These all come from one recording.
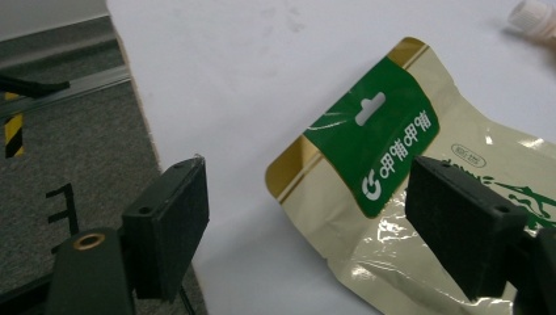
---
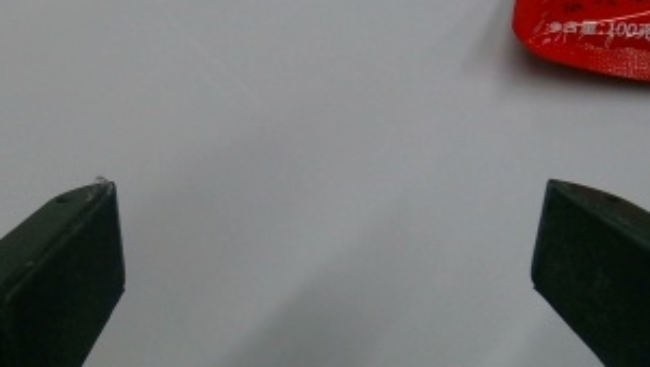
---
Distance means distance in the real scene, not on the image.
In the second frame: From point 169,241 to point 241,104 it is 7.0cm.
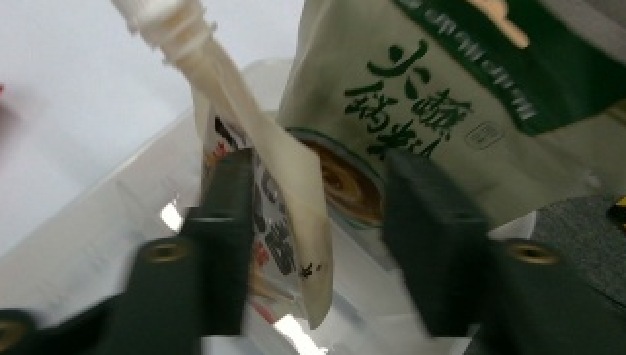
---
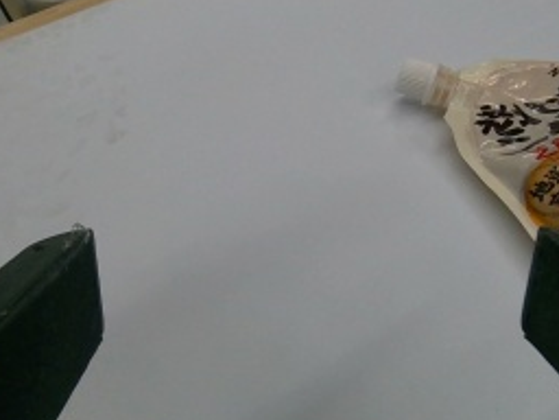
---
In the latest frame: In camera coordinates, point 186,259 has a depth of 19.9cm.
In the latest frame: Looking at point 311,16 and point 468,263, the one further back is point 311,16.
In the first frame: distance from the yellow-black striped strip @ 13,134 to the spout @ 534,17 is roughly 130.3cm
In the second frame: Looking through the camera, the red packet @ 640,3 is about 19.5cm away.
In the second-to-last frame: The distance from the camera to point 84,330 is 6.2cm.
